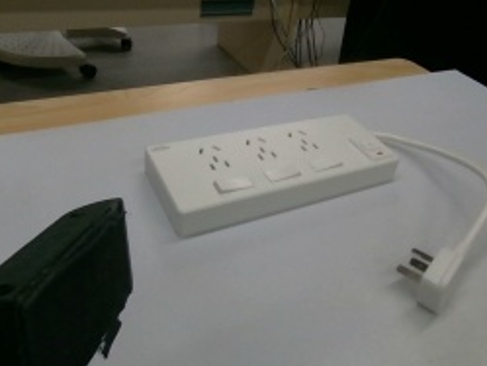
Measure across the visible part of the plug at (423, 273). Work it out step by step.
Real span: about 3.5 cm
Edges: (400, 265), (448, 282)
Span in the image = sqrt((448 - 400)^2 + (282 - 265)^2) = 51 px
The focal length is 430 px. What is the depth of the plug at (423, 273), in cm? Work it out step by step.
Depth = focal length * real span / span in the image = 430 * 3.5 / 51 = 29.5 cm
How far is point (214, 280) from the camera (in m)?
0.287
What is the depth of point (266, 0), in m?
1.584
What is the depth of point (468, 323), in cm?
28.8
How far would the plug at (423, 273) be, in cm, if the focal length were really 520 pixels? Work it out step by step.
Depth = focal length * real span / span in the image = 520 * 3.5 / 51 = 35.7 cm
